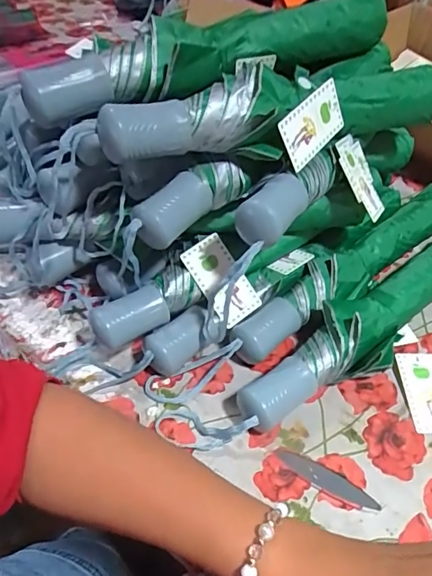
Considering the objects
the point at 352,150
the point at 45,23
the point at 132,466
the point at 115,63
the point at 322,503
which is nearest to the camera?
the point at 132,466

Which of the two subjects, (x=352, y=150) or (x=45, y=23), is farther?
(x=45, y=23)

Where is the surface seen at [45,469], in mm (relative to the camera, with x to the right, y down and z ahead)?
(-92, 99, 241)

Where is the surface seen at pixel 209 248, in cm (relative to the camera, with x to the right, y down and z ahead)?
(-0.6, -3.2, 38.8)

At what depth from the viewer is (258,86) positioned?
34.8 cm

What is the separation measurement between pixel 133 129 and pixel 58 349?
0.193 metres

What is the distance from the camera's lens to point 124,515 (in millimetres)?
232

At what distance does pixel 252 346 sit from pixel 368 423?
0.113 meters

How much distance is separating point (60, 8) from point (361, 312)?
80.3cm

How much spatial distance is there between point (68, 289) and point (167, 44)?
22.4cm

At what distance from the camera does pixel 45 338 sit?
39.7cm

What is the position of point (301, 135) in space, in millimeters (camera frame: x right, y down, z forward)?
(68, -119, 367)

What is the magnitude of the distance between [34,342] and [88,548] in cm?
22.0

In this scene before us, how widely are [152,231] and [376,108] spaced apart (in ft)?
0.762

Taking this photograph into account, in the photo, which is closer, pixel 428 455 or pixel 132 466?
pixel 132 466

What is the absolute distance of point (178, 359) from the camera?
37.2 centimetres

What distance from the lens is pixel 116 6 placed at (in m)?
0.911

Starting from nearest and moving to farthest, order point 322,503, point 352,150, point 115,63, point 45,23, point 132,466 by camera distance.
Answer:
point 132,466 → point 322,503 → point 115,63 → point 352,150 → point 45,23

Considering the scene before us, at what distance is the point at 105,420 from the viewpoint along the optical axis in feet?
0.886

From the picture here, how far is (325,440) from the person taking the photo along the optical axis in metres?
0.345

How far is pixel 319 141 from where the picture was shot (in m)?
0.380

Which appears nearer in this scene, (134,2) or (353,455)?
(353,455)

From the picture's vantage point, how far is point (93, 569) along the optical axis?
0.409 metres
